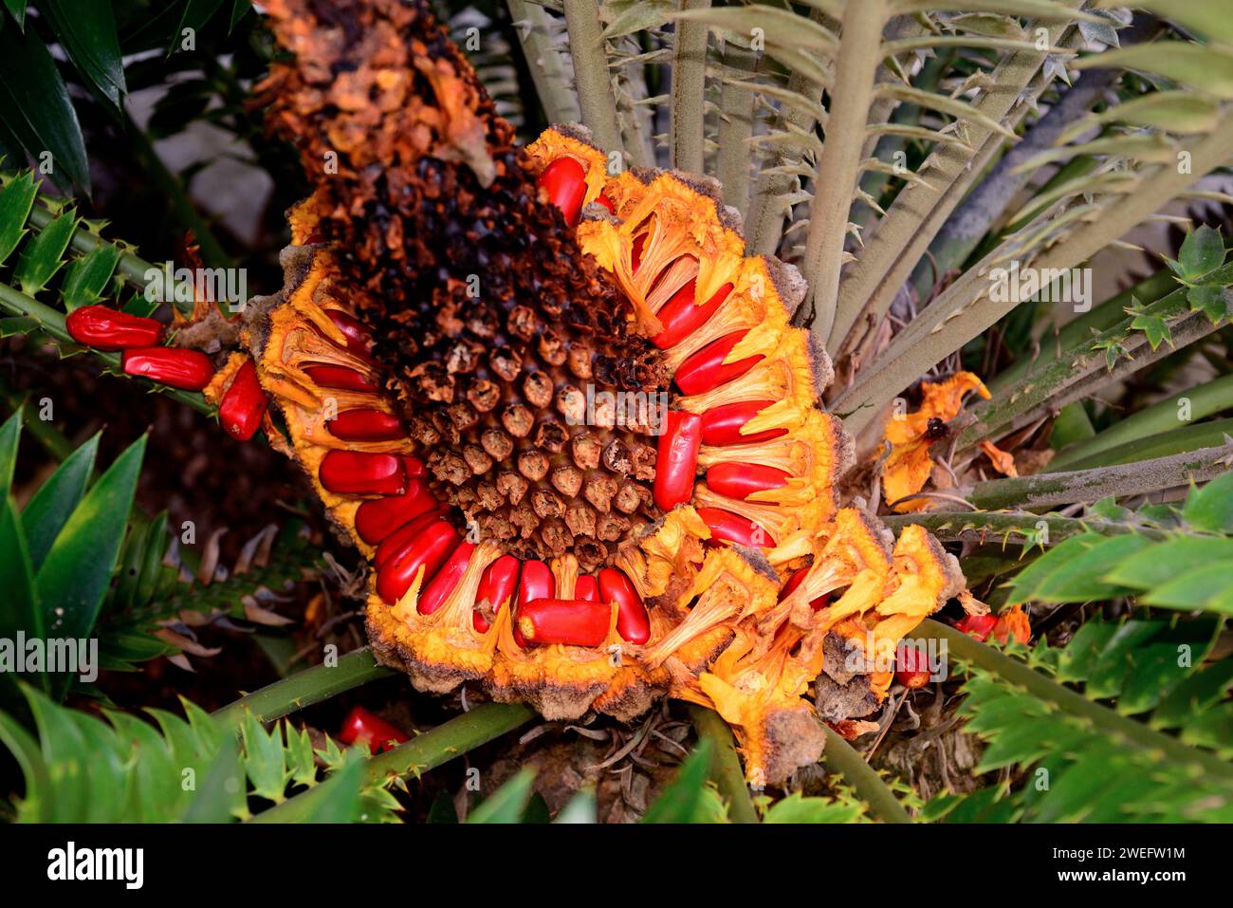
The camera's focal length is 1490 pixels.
Roughly how long would you say the red seed at (677, 458) is (cm)? Roughly is fine. Digits only.
Answer:
3
Tell me how far into the scene the red seed at (677, 458) sits, measured from the camera. (in cm) Roughly is fine. Digits only.
Answer:
49
Across, is the red seed at (677, 458) bigger than 3 cm? True or false?
Answer:
false
